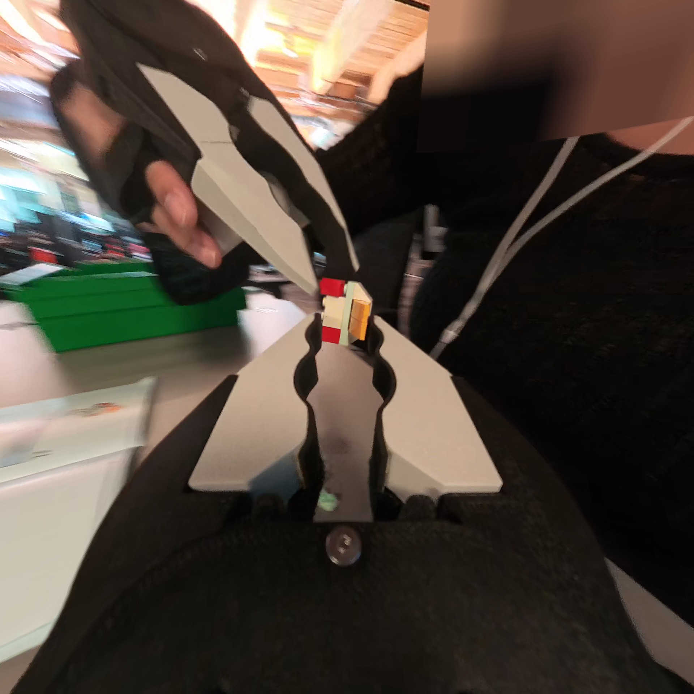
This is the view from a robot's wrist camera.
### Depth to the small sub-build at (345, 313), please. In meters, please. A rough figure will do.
0.14 meters.

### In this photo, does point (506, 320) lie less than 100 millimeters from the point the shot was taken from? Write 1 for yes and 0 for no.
0

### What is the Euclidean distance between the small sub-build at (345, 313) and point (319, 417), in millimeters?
My estimate is 154 millimeters.

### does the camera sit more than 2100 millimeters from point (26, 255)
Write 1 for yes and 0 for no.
1

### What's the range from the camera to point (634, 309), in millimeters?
Point (634, 309) sits about 149 millimeters away.

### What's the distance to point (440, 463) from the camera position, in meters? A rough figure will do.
The camera is 0.07 meters from point (440, 463).

